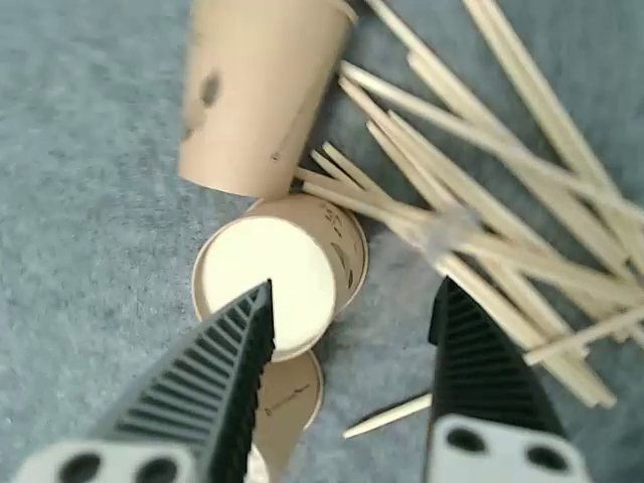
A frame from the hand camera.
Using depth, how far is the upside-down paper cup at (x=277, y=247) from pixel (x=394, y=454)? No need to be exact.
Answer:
Around 158 mm
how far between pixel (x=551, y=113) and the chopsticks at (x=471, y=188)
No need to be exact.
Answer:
Around 51 mm
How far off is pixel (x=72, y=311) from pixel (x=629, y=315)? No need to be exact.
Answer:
Around 299 mm
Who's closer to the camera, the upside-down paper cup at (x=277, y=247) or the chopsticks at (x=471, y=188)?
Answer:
The upside-down paper cup
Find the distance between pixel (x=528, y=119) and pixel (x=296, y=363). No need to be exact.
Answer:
Around 176 mm
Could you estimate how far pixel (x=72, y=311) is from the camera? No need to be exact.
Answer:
Around 268 mm
